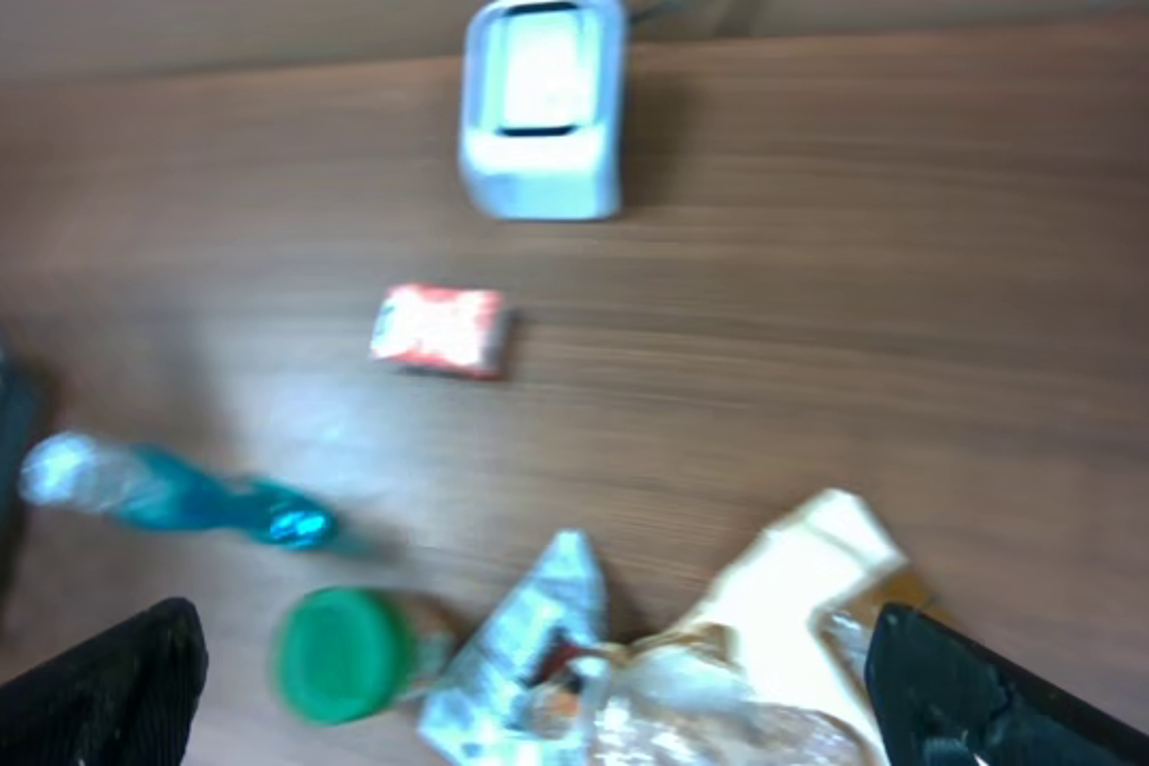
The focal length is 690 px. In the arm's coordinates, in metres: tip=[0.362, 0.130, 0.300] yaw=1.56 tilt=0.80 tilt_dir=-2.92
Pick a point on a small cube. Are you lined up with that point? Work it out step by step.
Small cube: pixel (441, 322)
Spot straight below the gripper: (666, 630)
Offset right in the image ≈ -0.131 m
Offset up in the image ≈ 0.187 m
Image right, in the arm's axes = (cos(yaw), sin(yaw)) = (cos(1.56), sin(1.56)) = (0.011, 1.000)
Image up, in the arm's axes = (-sin(yaw), cos(yaw)) = (-1.000, 0.011)
Move = offset right × image right + offset up × image up = -0.131 × (0.011, 1.000) + 0.187 × (-1.000, 0.011) = (-0.188, -0.129) m
New position = tip + move = (0.362, 0.130) + (-0.188, -0.129) = (0.174, 0.001) m
Distance to move = √((-0.188)² + (-0.129)²) = 0.228 m
Lined up (within 0.02 m)? 0.228 ≥ 0.02, so no
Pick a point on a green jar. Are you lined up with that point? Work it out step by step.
Green jar: pixel (364, 639)
Spot straight below the gripper: (666, 630)
Offset right in the image ≈ -0.142 m
Offset up in the image ≈ -0.006 m
Image right, in the arm's axes = (cos(yaw), sin(yaw)) = (cos(1.56), sin(1.56)) = (0.011, 1.000)
Image up, in the arm's axes = (-sin(yaw), cos(yaw)) = (-1.000, 0.011)
Move = offset right × image right + offset up × image up = -0.142 × (0.011, 1.000) + (-0.006) × (-1.000, 0.011) = (0.004, -0.142) m
New position = tip + move = (0.362, 0.130) + (0.004, -0.142) = (0.366, -0.012) m
Distance to move = √(0.004² + (-0.142)²) = 0.142 m
Lined up (within 0.02 m)? 0.142 ≥ 0.02, so no
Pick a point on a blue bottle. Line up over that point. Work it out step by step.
Blue bottle: pixel (128, 481)
Spot straight below the gripper: (666, 630)
Offset right in the image ≈ -0.236 m
Offset up in the image ≈ 0.063 m
Image right, in the arm's axes = (cos(yaw), sin(yaw)) = (cos(1.56), sin(1.56)) = (0.011, 1.000)
Image up, in the arm's axes = (-sin(yaw), cos(yaw)) = (-1.000, 0.011)
Move = offset right × image right + offset up × image up = -0.236 × (0.011, 1.000) + 0.063 × (-1.000, 0.011) = (-0.066, -0.235) m
New position = tip + move = (0.362, 0.130) + (-0.066, -0.235) = (0.296, -0.105) m
Distance to move = √((-0.066)² + (-0.235)²) = 0.244 m
Lined up before moving (within 0.02 m)? 0.244 ≥ 0.02, so no
